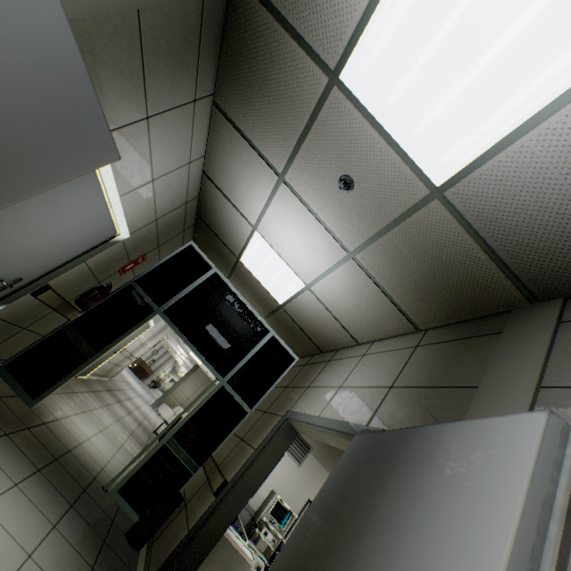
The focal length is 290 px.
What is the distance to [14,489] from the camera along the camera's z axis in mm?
2463

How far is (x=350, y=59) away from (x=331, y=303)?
2387mm

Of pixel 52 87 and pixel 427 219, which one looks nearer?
pixel 52 87

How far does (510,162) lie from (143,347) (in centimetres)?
1156

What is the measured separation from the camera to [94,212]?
2.79 meters

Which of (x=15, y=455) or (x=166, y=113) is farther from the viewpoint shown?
(x=15, y=455)

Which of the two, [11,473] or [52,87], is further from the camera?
[11,473]

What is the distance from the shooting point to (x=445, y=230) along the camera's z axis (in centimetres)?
198

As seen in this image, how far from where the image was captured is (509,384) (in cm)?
151

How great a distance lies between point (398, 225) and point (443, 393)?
1233 millimetres

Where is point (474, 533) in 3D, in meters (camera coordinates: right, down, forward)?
(0.47, 0.62, 0.71)

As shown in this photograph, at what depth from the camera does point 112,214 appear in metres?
3.04

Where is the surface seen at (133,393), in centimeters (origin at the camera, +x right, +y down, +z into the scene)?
(-748, 529, 1404)

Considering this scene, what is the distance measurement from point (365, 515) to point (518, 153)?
6.13ft

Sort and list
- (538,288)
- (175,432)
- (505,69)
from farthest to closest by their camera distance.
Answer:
(175,432)
(538,288)
(505,69)

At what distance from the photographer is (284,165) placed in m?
2.62

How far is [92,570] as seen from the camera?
2500 mm

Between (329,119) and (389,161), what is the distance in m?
0.54

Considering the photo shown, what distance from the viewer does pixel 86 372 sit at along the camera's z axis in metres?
7.43

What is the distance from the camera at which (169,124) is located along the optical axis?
2.59 meters

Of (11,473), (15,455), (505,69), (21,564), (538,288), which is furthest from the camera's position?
(15,455)

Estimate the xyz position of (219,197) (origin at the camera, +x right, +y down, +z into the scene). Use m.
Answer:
(-0.87, -1.15, 3.75)

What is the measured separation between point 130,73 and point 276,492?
671 cm
